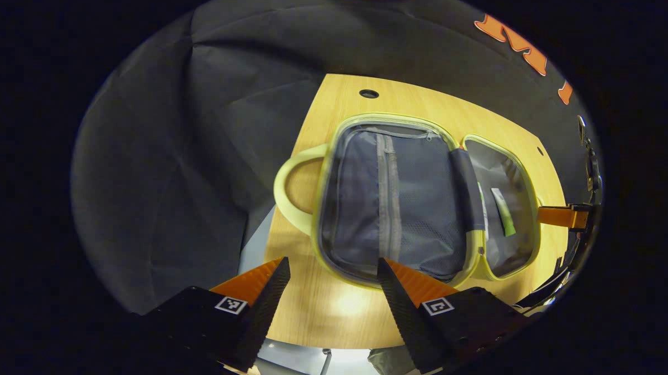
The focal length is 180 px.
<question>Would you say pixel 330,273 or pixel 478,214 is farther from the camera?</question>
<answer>Pixel 478,214</answer>
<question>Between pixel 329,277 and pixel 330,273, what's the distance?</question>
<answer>5.9cm</answer>
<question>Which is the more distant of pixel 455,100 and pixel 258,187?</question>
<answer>Pixel 258,187</answer>
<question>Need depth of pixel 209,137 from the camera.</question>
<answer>48.6cm</answer>
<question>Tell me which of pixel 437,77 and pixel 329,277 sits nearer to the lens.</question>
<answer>Pixel 329,277</answer>
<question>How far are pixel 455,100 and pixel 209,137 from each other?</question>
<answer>89.4cm</answer>
